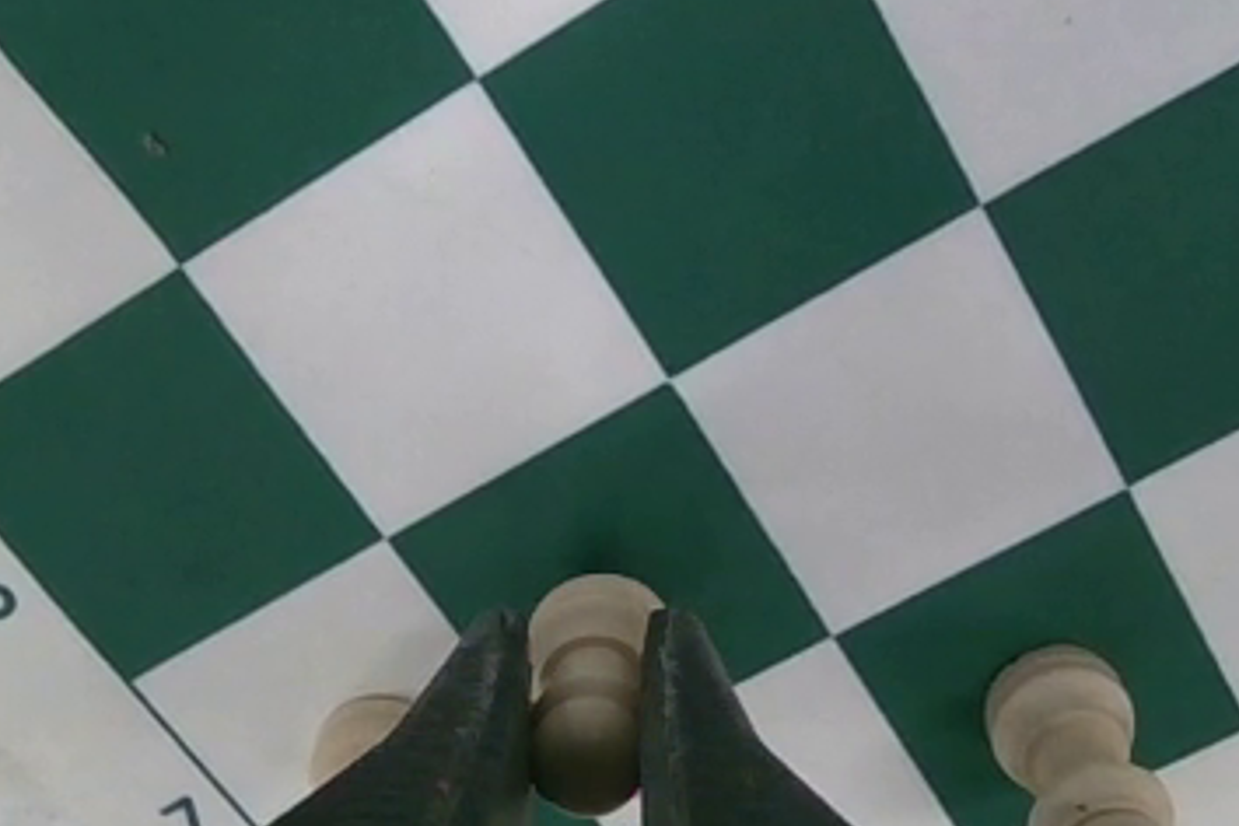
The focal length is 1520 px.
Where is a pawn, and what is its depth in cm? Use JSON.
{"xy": [1058, 712], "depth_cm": 16.9}
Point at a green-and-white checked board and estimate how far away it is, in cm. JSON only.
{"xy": [1181, 127], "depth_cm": 15.1}
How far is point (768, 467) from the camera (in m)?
0.167
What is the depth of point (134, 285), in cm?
15.7
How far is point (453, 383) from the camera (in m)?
0.162
